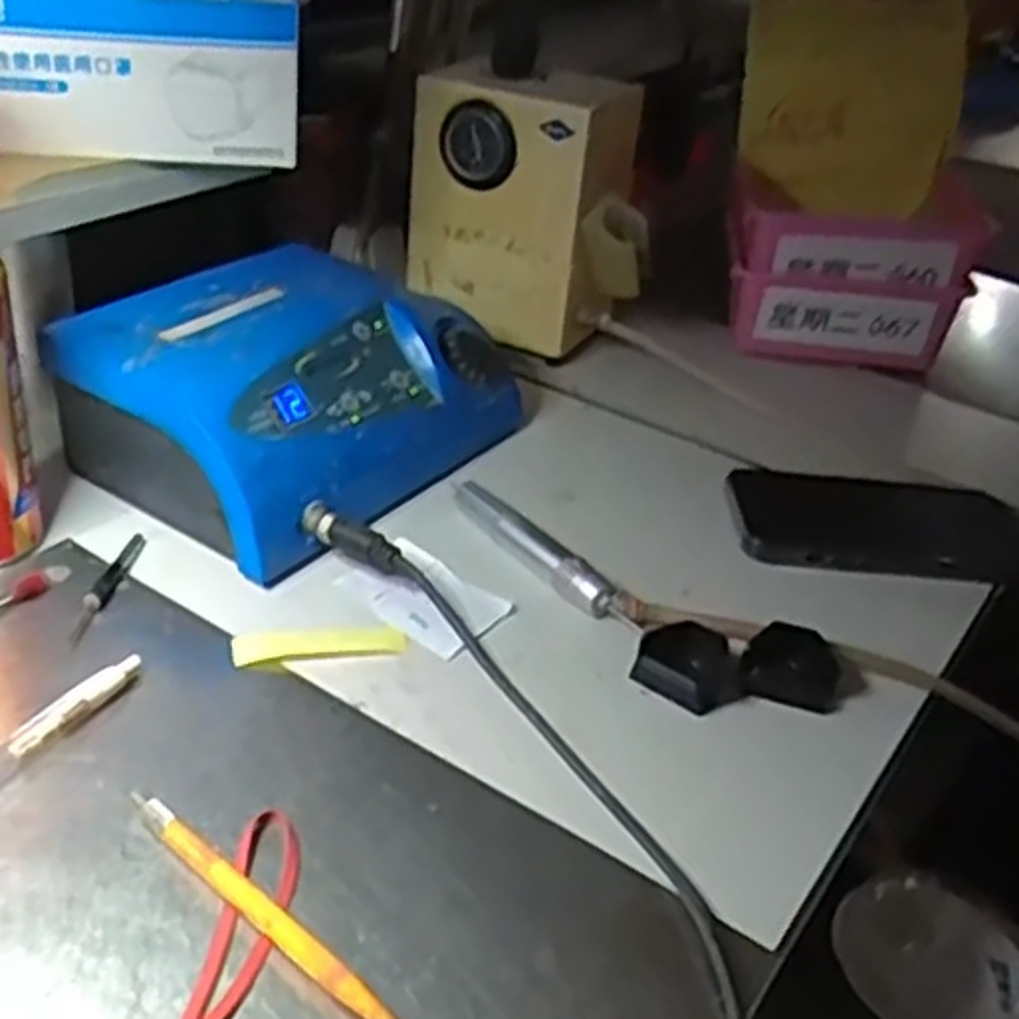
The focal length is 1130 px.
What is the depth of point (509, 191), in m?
0.682
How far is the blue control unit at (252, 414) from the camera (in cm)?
59.8
